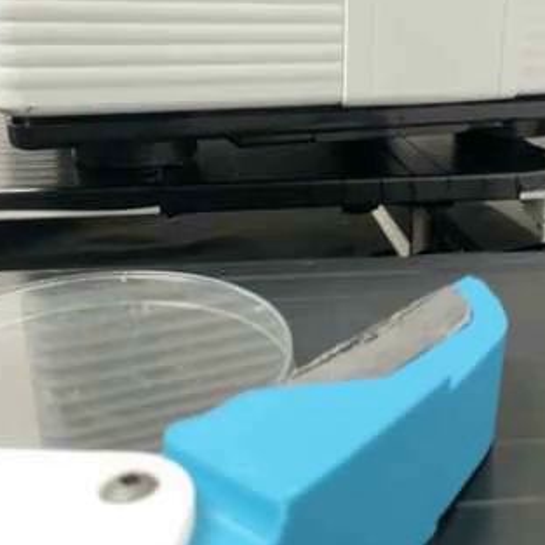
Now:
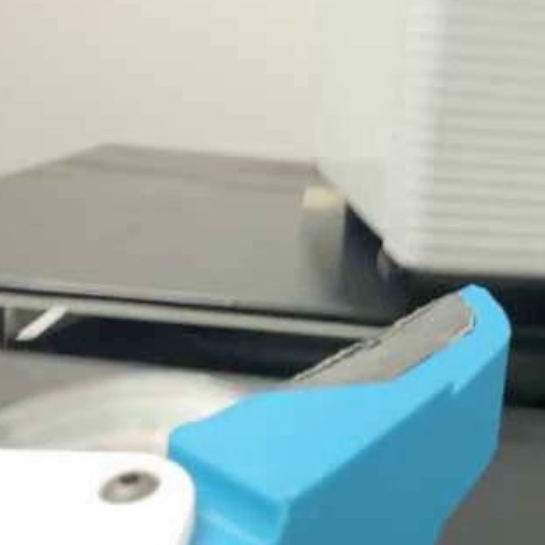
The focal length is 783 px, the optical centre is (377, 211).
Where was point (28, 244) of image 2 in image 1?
out of view
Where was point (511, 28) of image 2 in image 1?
out of view
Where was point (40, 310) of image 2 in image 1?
out of view
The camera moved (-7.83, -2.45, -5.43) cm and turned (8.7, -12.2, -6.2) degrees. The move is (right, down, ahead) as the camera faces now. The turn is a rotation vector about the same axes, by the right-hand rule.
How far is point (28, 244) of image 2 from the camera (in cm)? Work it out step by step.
In image 1: out of view, so can't triangulate
Depth: about 54.1 cm
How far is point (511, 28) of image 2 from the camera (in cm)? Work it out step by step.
In image 1: out of view, so can't triangulate
Depth: about 32.7 cm
